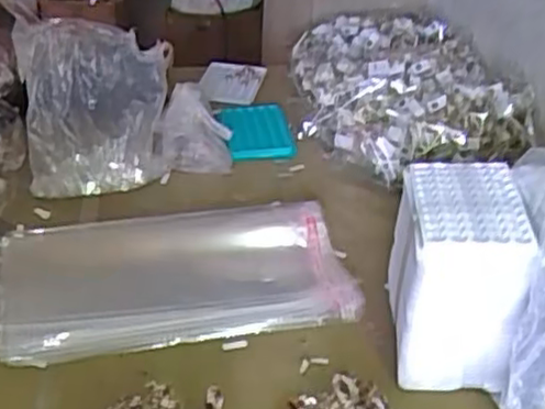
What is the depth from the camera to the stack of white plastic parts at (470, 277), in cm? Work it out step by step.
Edge pixels: (461, 163), (455, 390)
Physical size parallel to the image plane ~ 19.4 cm
Size in pixels = sqrt((461 - 455)**2 + (390 - 163)**2) = 227 px
Focal length ~ 770 px
Depth = focal length * physical size / size in pixels = 770 * 19.4 / 227 = 65.8 cm
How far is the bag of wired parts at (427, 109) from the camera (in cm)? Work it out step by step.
Edge pixels: (297, 92), (534, 92)
Physical size parallel to the image plane ~ 31.6 cm
Size in pixels = 534 - 297 = 237 px
Depth = focal length * physical size / size in pixels = 770 * 31.6 / 237 = 102.7 cm
